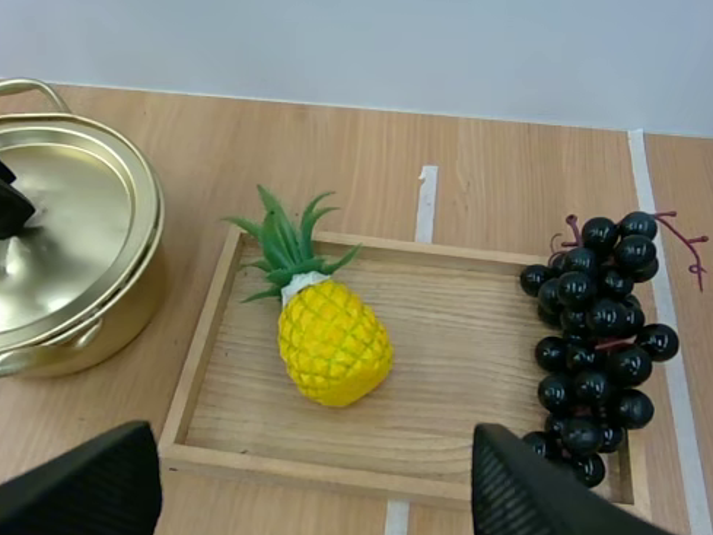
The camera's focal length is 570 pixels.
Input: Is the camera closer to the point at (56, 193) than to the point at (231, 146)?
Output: Yep.
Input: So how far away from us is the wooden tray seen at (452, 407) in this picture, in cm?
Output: From the viewpoint of this photo, the wooden tray seen at (452, 407) is 32.8cm away.
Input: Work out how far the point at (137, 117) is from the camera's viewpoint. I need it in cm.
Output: The camera sees the point at (137, 117) at a depth of 48.3cm.
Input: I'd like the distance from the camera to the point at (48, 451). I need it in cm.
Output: Looking through the camera, the point at (48, 451) is about 33.0cm away.
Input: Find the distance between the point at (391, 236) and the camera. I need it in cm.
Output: The point at (391, 236) lies at roughly 40.6cm from the camera.
